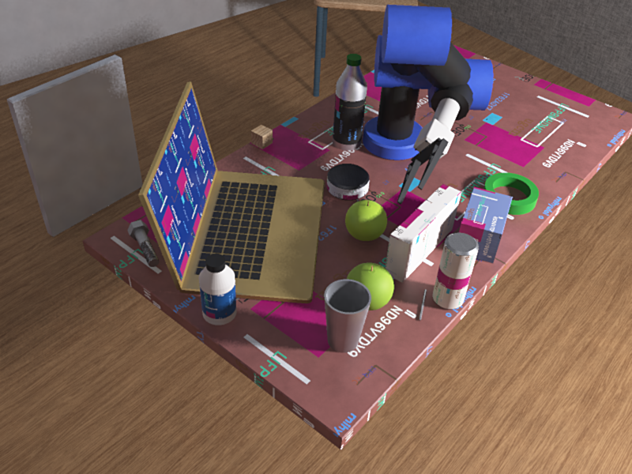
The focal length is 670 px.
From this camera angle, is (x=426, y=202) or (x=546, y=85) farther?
(x=546, y=85)

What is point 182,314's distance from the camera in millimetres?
1104

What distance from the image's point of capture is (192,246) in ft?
3.93

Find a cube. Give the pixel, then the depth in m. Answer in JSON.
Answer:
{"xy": [261, 137], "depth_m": 1.438}

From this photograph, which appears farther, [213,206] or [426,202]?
[213,206]

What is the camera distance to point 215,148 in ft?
9.12

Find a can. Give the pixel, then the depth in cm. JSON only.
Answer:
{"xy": [455, 270], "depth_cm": 107.1}

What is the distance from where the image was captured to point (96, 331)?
2051mm

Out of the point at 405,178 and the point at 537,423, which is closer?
the point at 405,178

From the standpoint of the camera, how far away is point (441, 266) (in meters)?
1.09

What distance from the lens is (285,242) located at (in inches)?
48.27

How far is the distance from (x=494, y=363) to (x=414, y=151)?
0.87 meters

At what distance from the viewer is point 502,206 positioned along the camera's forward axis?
48.50 inches

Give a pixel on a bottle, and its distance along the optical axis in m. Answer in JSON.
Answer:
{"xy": [217, 291], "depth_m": 1.037}

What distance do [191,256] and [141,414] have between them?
839 millimetres

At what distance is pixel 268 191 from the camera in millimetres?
1331

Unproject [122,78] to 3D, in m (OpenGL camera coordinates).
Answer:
(-0.651, 0.532, -2.253)

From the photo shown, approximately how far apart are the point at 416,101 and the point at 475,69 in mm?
138

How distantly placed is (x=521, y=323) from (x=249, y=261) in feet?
4.12

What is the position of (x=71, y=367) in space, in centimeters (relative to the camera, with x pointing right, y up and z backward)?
(-71.0, -38.0, -194.9)
